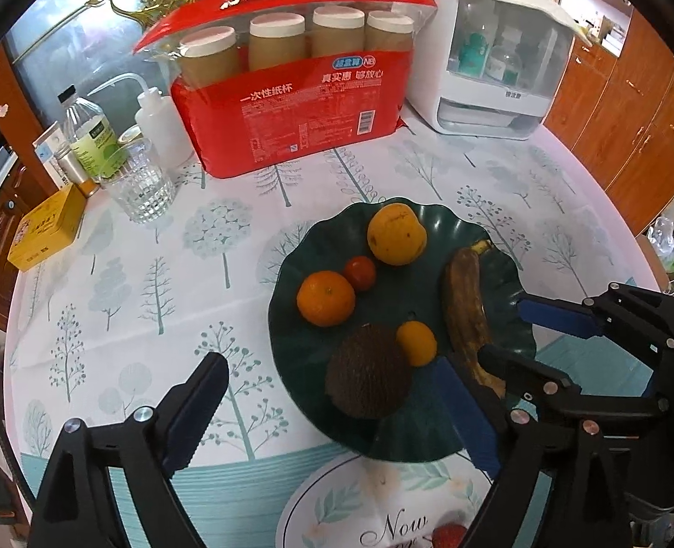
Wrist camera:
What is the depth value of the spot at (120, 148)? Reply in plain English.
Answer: Depth: 305 millimeters.
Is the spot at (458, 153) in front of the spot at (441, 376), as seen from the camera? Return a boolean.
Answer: false
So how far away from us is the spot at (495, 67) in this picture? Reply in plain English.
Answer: Somewhere near 281 millimeters.
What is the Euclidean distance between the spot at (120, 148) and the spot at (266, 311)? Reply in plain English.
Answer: That's roughly 349 millimeters.
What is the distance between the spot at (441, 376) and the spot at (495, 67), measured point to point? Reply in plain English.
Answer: It's about 431 millimeters.
